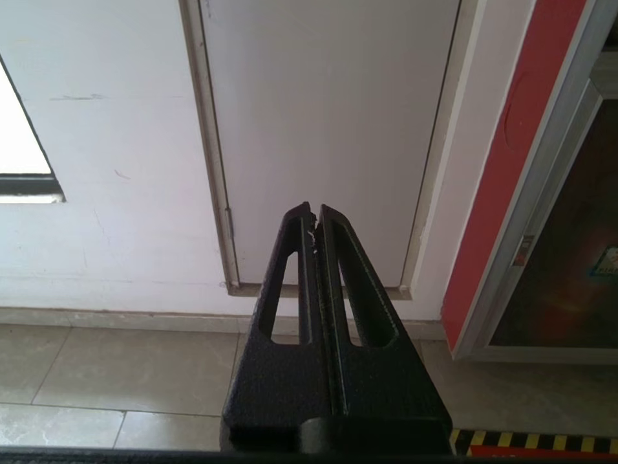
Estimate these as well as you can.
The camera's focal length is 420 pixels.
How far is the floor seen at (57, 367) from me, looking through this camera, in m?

1.338 m

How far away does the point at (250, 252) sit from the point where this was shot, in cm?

126.7 cm

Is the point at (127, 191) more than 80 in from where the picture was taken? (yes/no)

No

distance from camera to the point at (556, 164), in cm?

80.6 cm

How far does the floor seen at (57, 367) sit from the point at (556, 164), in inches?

58.8 in

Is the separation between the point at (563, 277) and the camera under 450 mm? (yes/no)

No

